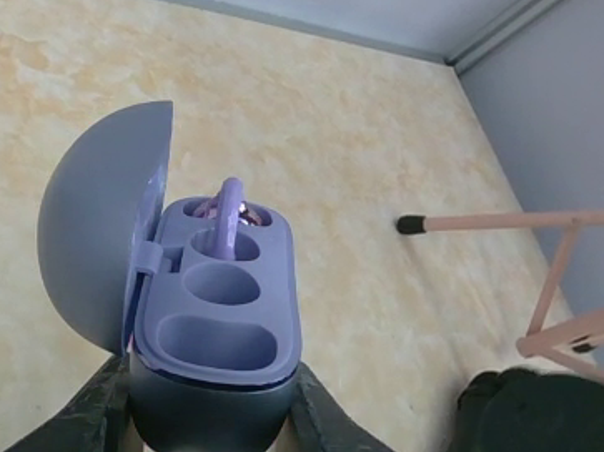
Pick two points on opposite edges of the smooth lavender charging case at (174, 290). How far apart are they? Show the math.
Real size ≈ 4.4 cm
Edge pixels: (95, 343), (282, 219)
Size in pixels = √((282 − 95)² + (343 − 219)²) = 224 px
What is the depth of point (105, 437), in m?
0.101
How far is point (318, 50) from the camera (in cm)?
76.4
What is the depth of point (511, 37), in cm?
94.1
